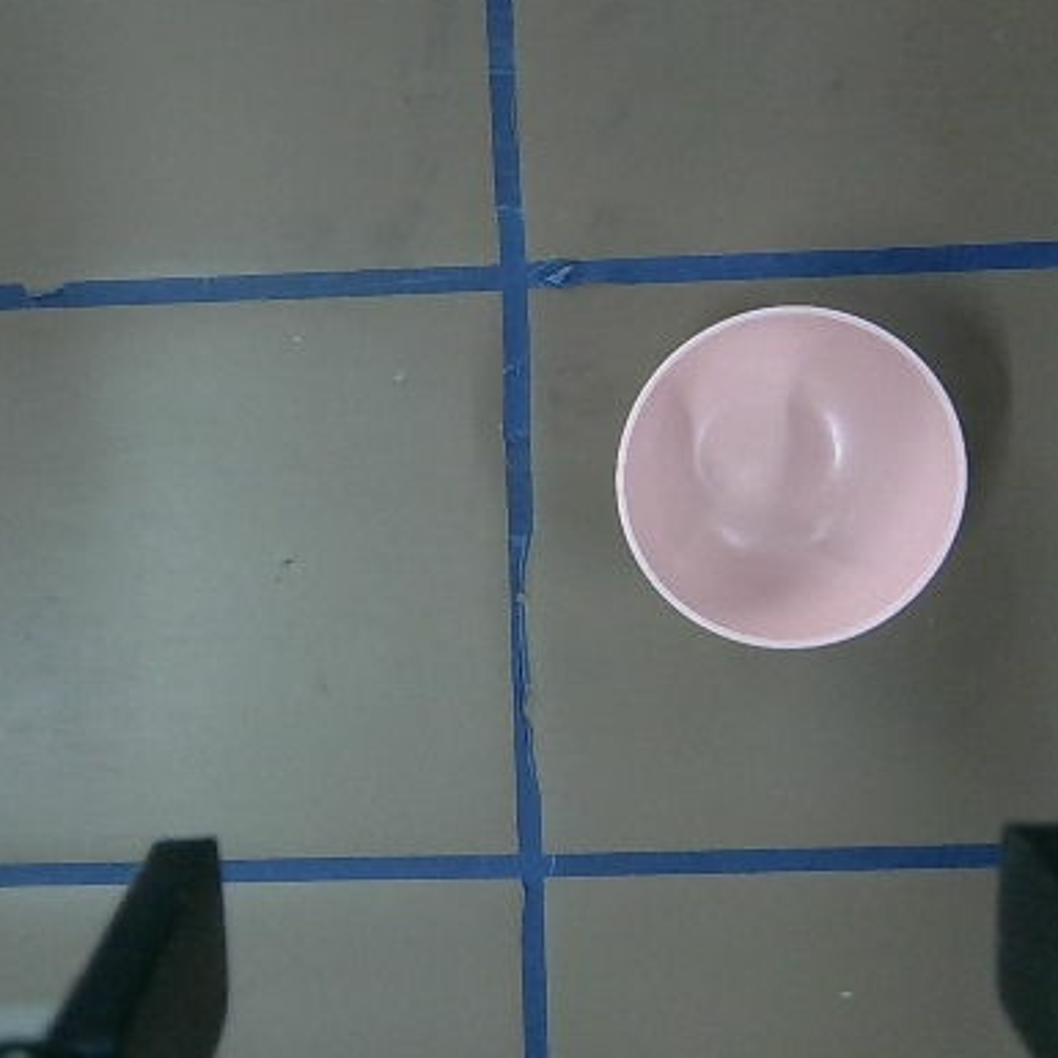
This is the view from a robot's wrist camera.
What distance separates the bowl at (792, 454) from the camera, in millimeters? Close to 484 millimeters.
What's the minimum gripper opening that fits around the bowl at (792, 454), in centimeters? 11.8 centimeters
